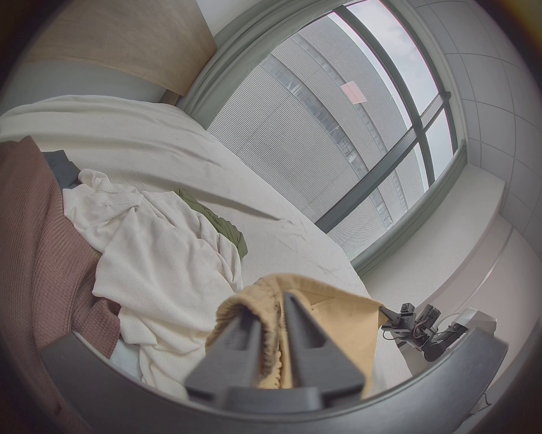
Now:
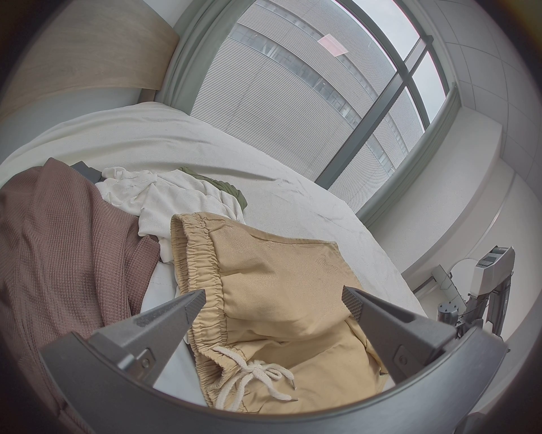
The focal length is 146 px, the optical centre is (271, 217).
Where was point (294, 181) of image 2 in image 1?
[296, 223]
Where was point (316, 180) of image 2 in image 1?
[316, 223]
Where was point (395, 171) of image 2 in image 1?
[393, 225]
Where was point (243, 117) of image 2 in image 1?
[257, 146]
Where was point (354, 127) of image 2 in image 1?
[360, 176]
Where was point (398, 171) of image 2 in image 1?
[397, 226]
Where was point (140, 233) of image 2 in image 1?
[95, 292]
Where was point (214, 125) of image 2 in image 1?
[227, 147]
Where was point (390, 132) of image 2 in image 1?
[392, 185]
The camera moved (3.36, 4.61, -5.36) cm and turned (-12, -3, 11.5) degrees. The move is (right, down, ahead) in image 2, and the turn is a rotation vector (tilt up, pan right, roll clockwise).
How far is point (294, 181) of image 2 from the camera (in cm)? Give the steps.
Match in image 1: (296, 223)
Lens distortion: small
With the camera's turn undone = (296, 223) rotated by (12, 3, -11.5) degrees = (302, 186)
Disparity in x = 302 - 294 = 8 px, too small to triangulate
Depth by eye: about 84.1 cm
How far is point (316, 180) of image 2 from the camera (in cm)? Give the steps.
Match in image 1: (316, 223)
Lens distortion: small
With the camera's turn undone = (316, 223) rotated by (12, 3, -11.5) degrees = (323, 182)
Disparity in x = 323 - 316 = 7 px, too small to triangulate
Depth by eye: about 151.4 cm
